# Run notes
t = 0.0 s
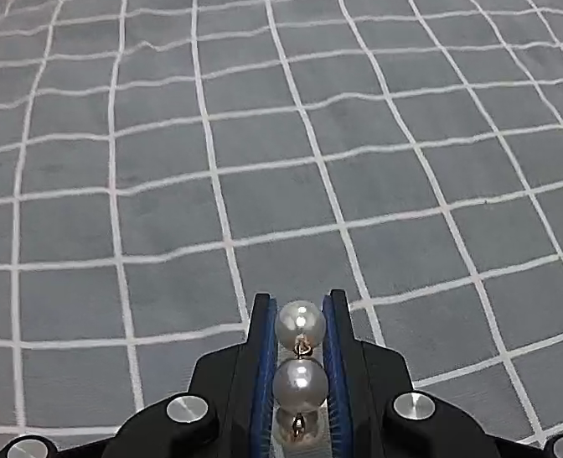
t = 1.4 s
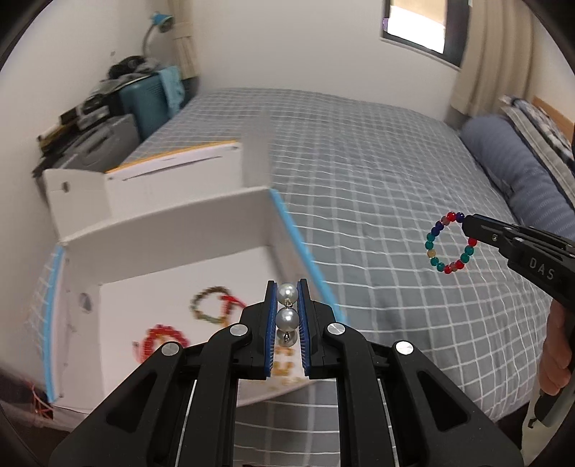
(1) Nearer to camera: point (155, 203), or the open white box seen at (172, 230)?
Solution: the open white box seen at (172, 230)
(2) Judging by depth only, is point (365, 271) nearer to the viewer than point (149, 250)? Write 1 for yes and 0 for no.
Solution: 0
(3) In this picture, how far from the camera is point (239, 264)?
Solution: ~342 millimetres
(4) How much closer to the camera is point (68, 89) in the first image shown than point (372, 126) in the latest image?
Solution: 542 millimetres
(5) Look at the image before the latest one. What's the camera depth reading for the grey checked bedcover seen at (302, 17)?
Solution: ~309 millimetres
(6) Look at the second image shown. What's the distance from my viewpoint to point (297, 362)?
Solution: ~248 millimetres
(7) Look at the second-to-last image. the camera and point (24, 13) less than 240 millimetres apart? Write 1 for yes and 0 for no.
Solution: 0
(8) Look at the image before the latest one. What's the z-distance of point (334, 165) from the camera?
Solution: ~241 millimetres
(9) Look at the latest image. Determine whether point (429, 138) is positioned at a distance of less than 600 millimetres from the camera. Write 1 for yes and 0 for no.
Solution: 0
